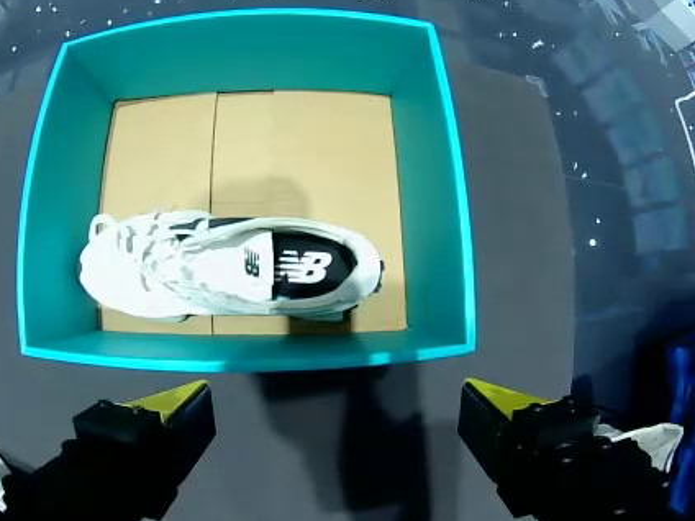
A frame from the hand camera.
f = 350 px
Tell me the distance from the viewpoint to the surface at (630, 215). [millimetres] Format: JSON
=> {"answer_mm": 1235}
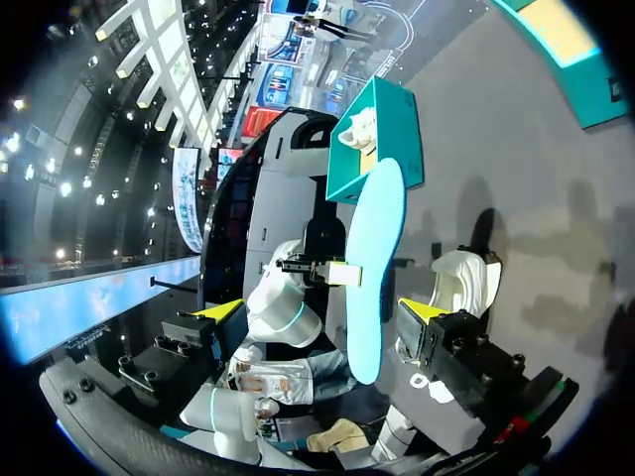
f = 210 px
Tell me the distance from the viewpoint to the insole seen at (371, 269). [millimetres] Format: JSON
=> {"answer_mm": 204}
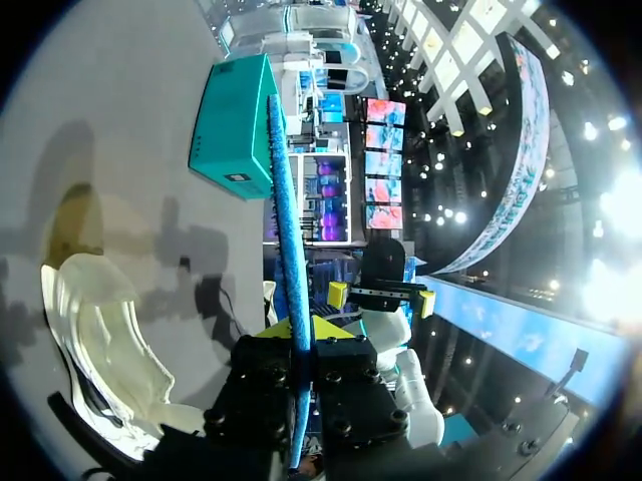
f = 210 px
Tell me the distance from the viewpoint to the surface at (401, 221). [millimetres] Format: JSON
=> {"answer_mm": 6490}
